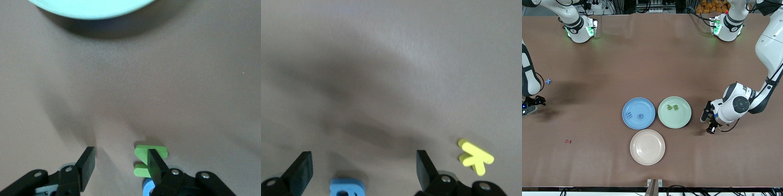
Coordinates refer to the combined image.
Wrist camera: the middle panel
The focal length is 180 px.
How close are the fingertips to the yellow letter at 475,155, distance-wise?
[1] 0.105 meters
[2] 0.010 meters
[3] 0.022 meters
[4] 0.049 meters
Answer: 1
